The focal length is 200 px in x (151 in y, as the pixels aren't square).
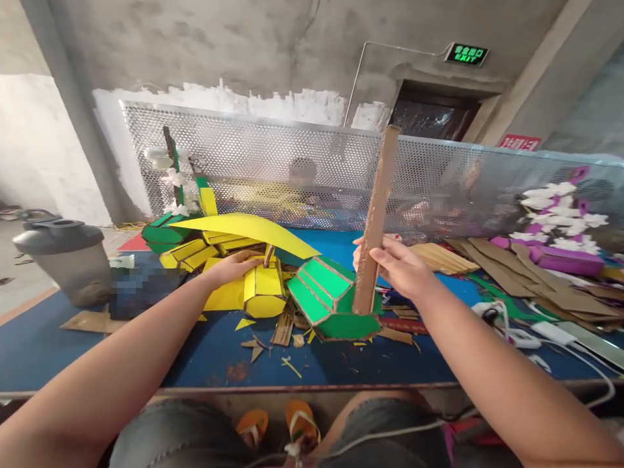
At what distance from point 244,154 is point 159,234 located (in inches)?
15.71

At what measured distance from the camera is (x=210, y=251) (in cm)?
56.0

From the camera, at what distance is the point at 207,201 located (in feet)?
2.015

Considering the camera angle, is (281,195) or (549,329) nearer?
(549,329)

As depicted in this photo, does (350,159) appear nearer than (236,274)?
No

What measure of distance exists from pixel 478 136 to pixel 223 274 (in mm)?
2884

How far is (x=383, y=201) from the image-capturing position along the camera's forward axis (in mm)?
303

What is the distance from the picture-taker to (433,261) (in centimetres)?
68.9

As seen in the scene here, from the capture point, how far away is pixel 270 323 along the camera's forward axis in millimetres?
382

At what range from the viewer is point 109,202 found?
7.110 ft

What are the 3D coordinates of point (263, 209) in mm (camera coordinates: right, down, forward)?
(-178, -118, 743)

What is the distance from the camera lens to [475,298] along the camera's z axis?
54.5 centimetres

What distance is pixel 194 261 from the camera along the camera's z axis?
0.501 metres

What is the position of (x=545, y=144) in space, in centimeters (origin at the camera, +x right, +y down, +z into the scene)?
(222.9, -113.9, 209.0)

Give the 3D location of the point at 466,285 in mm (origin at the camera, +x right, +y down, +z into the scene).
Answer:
(445, 197, 617)

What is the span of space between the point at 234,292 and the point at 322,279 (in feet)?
0.647

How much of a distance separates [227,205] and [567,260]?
3.979ft

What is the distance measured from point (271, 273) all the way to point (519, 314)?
61.3 cm

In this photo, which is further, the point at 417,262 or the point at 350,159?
the point at 350,159

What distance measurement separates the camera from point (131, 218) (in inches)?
96.19

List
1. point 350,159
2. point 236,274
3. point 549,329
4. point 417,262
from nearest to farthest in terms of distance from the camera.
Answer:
point 417,262
point 236,274
point 549,329
point 350,159

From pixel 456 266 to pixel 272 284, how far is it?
0.619m

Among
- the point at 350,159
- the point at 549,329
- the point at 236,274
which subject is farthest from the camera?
the point at 350,159
